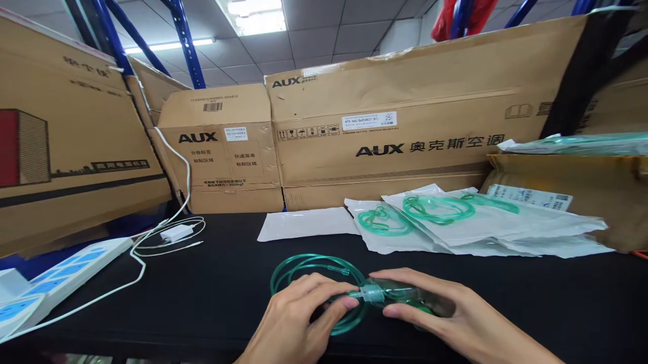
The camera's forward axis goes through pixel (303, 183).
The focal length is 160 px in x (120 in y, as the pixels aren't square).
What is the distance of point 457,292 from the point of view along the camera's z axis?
161 mm

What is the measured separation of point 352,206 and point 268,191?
0.910 feet

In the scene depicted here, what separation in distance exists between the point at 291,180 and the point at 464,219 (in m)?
0.433

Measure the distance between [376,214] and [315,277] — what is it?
1.053 ft

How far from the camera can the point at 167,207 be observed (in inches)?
21.87

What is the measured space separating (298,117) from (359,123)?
0.174 m

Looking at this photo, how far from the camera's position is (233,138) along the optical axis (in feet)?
1.572

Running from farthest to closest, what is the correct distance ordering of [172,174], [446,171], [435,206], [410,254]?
[172,174], [446,171], [435,206], [410,254]

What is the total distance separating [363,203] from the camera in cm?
50.9

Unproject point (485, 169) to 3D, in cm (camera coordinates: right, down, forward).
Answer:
(55.2, -5.5, 48.4)

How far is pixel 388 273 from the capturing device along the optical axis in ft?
0.653

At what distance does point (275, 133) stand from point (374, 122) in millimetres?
282

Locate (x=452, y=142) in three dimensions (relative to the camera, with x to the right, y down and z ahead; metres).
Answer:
(0.407, -0.145, 0.435)

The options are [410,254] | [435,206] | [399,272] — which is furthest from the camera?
[435,206]

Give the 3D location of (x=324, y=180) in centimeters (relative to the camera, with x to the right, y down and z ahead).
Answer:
(6.5, -0.9, 47.9)

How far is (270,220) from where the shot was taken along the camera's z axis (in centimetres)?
46.5

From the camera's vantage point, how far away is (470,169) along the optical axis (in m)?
0.480

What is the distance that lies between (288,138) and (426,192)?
46.0 cm

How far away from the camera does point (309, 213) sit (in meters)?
0.492

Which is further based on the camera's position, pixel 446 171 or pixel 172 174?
pixel 172 174

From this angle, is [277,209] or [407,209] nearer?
[407,209]

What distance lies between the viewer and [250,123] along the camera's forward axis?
466mm

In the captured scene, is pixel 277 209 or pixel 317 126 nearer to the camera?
pixel 317 126
